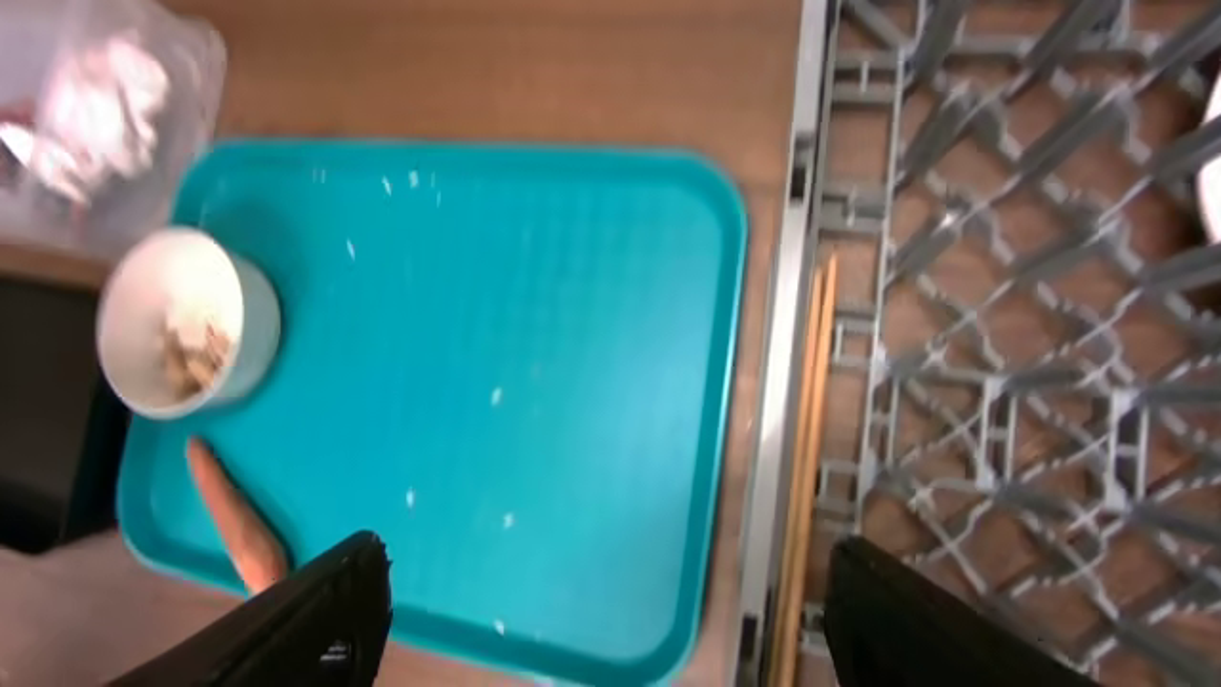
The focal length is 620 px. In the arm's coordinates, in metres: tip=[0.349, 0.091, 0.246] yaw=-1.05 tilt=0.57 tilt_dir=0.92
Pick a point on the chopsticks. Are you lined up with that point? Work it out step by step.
Chopsticks: at (811, 439)
Going straight down, the gripper lands at: (719, 450)
Gap right in the image ≈ 0.046 m
Gap up in the image ≈ 0.007 m
Image right, in the arm's axes = (cos(yaw), sin(yaw)) = (cos(-1.05), sin(-1.05)) = (0.498, -0.867)
Image up, in the arm's axes = (-sin(yaw), cos(yaw)) = (0.867, 0.498)
Move = gap right · image right + gap up · image up = 0.046 · (0.498, -0.867) + 0.007 · (0.867, 0.498) = (0.029, -0.036) m
Goal = tip + move = (0.349, 0.091) + (0.029, -0.036) = (0.378, 0.055) m
Distance to move = √(0.029² + (-0.036)²) = 0.046 m
Lined up (within 0.02 m)? 0.046 ≥ 0.02, so no
